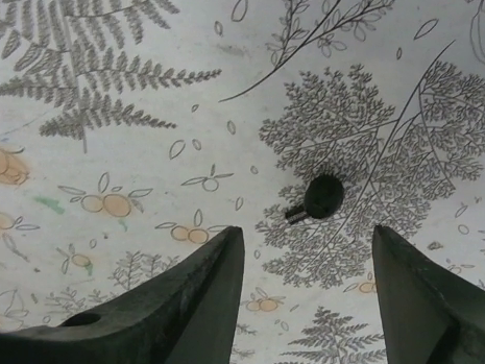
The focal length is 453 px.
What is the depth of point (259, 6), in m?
0.14
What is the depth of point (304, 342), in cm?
26.4
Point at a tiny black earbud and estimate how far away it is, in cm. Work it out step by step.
Position in the image: (322, 197)
Opposite edges: (305, 193), (331, 215)
Apparent span = sqrt((331 - 305)^2 + (215 - 193)^2) = 34 px
Real span ≈ 1.4 cm
Depth = focal length * real span / apparent span = 453 * 1.4 / 34 = 18.7 cm
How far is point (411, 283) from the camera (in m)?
0.09
